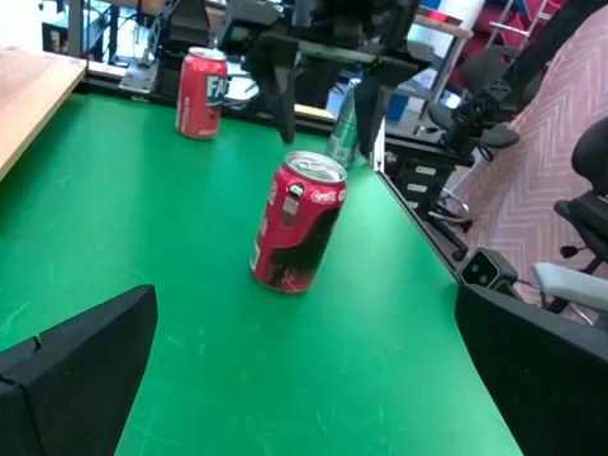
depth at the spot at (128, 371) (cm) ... 8.6
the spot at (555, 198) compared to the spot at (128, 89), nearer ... spot at (128, 89)
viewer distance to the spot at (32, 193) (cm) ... 40.2
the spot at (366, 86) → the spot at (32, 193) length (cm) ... 35.2
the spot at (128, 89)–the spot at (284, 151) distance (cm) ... 28.8
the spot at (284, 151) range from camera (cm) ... 69.0
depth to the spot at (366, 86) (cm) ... 37.7
